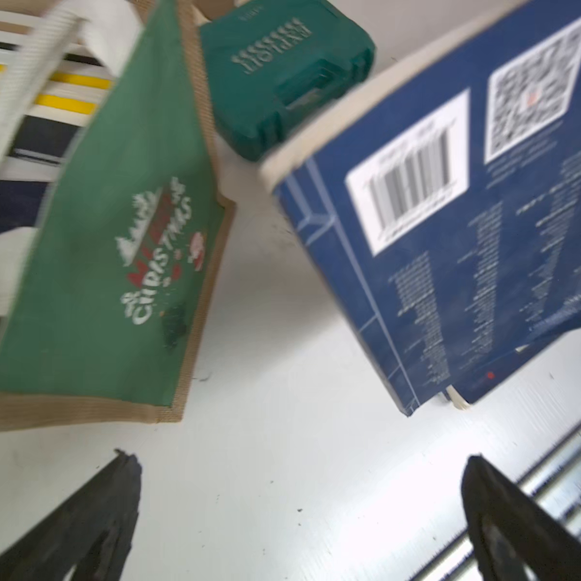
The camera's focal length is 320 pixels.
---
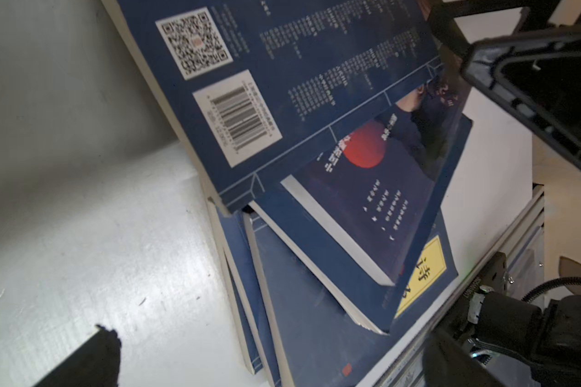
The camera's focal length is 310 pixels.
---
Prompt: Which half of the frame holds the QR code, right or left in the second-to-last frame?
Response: right

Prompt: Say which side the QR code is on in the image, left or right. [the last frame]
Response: left

